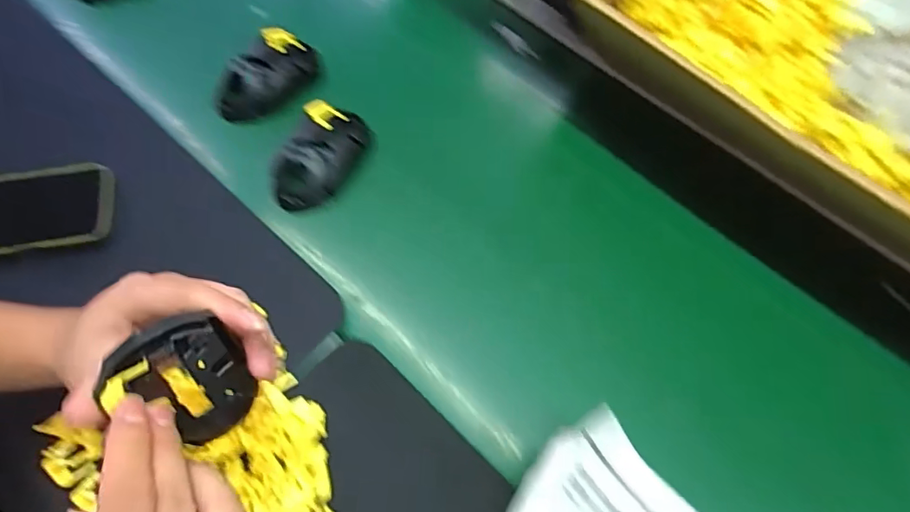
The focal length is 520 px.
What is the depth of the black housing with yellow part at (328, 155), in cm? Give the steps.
Opposite edges: (346, 110), (289, 211)
Physical span ≈ 10.9 cm
Apparent span = √((346 − 289)² + (211 − 110)²) = 116 px
Distance = focal length × physical span ÷ apparent span = 520 × 10.9 ÷ 116 = 48.9 cm
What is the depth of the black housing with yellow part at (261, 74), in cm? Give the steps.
Opposite edges: (302, 40), (226, 120)
Physical span ≈ 11.2 cm
Apparent span = √((302 − 226)² + (120 − 40)²) = 110 px
Distance = focal length × physical span ÷ apparent span = 520 × 11.2 ÷ 110 = 52.9 cm
